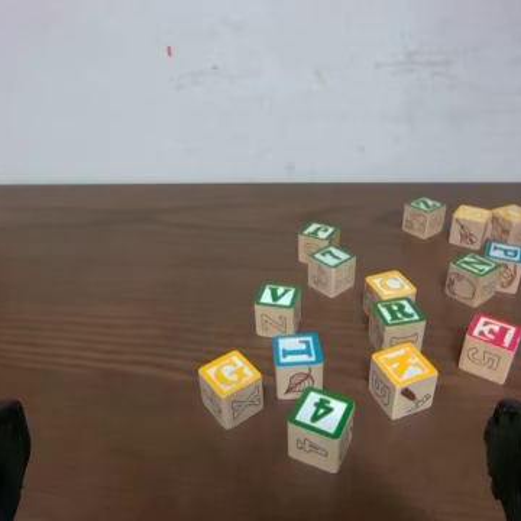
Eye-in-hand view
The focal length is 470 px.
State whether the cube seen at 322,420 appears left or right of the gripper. right
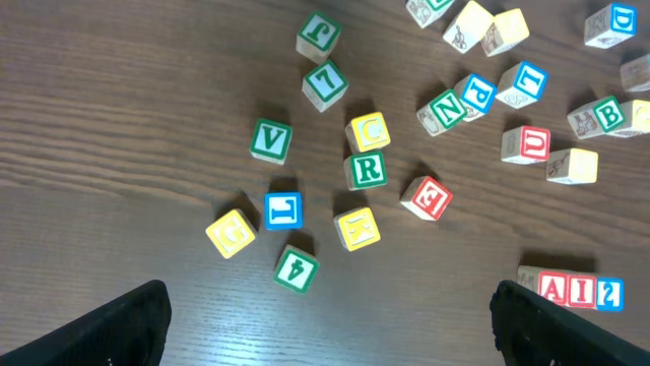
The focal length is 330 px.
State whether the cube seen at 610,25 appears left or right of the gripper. right
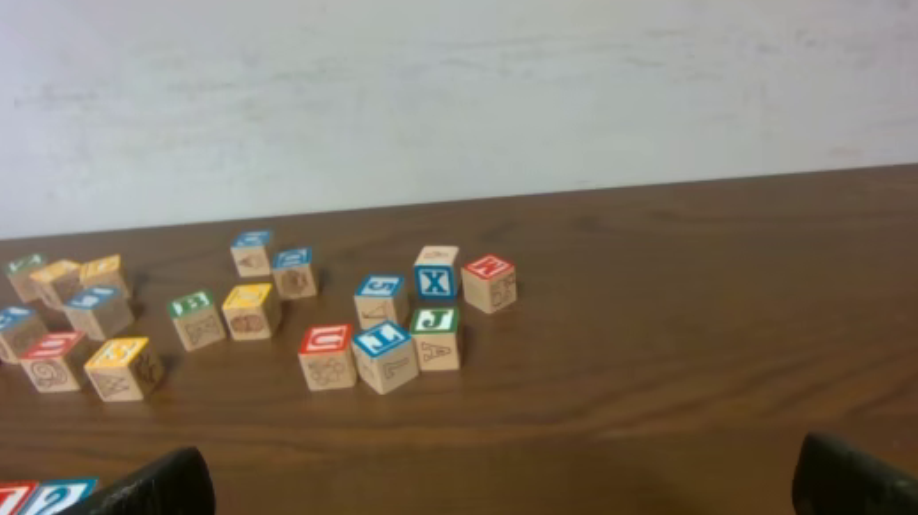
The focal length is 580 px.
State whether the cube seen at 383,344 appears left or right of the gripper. left
